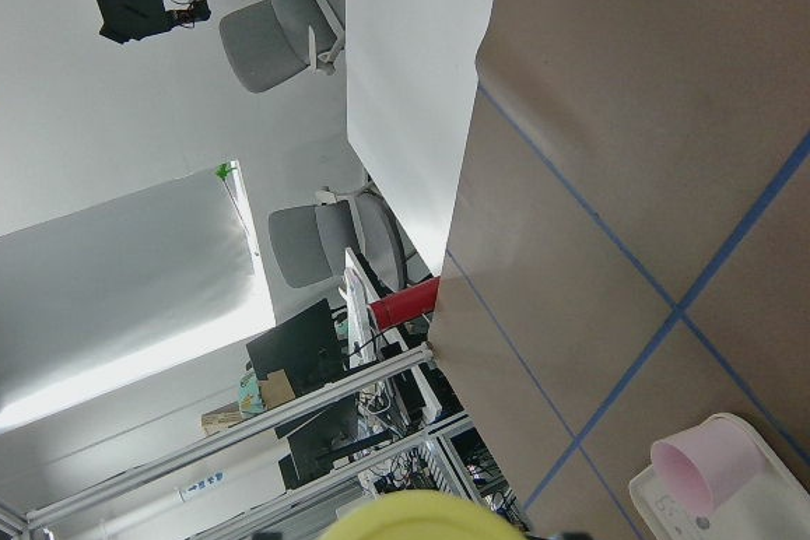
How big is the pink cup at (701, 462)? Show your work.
Real size ~ 9.7 cm
Edges: (667, 490), (742, 429)
Apparent size = sqrt((742 - 667)**2 + (490 - 429)**2) = 97 px
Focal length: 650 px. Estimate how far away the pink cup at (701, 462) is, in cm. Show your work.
Depth = focal length * real size / apparent size = 650 * 9.7 / 97 = 65.0 cm
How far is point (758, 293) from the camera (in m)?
0.57
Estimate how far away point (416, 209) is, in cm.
158.8
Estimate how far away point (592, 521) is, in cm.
103.6
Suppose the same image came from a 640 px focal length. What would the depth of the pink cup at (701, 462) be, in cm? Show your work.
Depth = focal length * real size / apparent size = 640 * 9.7 / 97 = 64.0 cm
